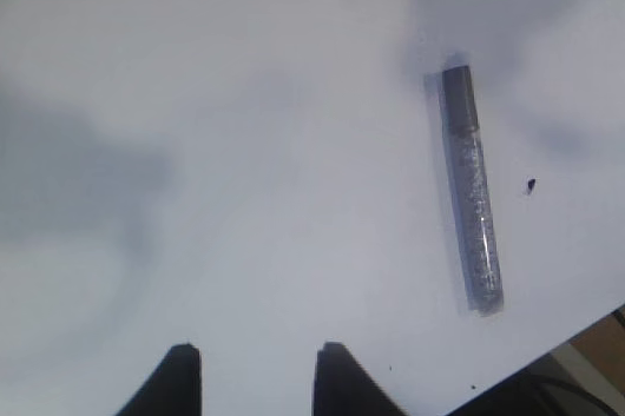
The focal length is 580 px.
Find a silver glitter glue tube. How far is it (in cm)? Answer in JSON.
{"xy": [466, 150], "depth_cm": 29.0}
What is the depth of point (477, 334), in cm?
31.4
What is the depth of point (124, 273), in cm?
29.4
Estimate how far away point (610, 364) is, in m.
0.732
